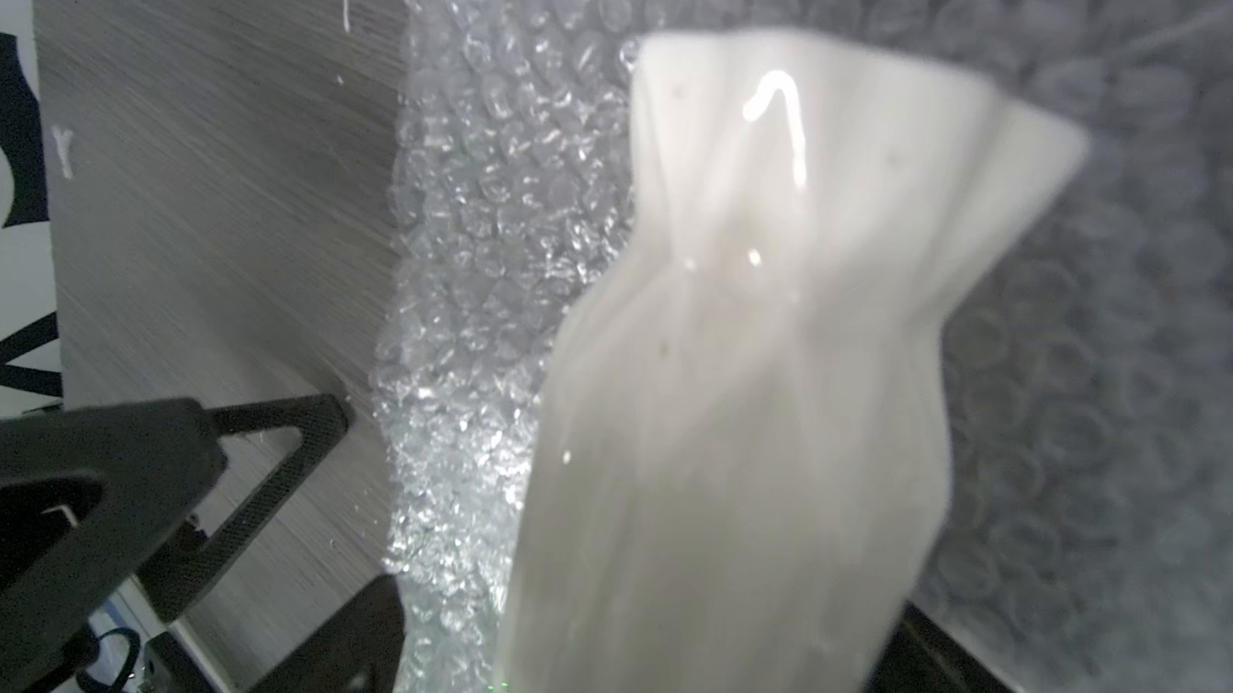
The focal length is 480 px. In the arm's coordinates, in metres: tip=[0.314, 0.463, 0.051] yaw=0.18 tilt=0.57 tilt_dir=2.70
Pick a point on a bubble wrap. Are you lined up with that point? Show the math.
Bubble wrap: pixel (1133, 577)
Where the gripper would land: (688, 530)
Error right in the picture ≈ 0.079 m
Error up in the picture ≈ 0.014 m, after correcting for the viewing angle (in raw pixels, the point is below the landing spot)
Picture right, in the arm's axes = (cos(yaw), sin(yaw)) = (cos(0.18), sin(0.18)) = (0.984, 0.179)
Picture up, in the arm's axes = (-sin(yaw), cos(yaw)) = (-0.179, 0.984)
Move = error right · picture right + error up · picture up = 0.079 · (0.984, 0.179) + 0.014 · (-0.179, 0.984) = (0.075, 0.028) m
New position = tip + move = (0.314, 0.463) + (0.075, 0.028) = (0.389, 0.491) m
Length of the move = √(0.075² + 0.028²) = 0.080 m
Lined up (within 0.02 m)? 0.080 ≥ 0.02, so no
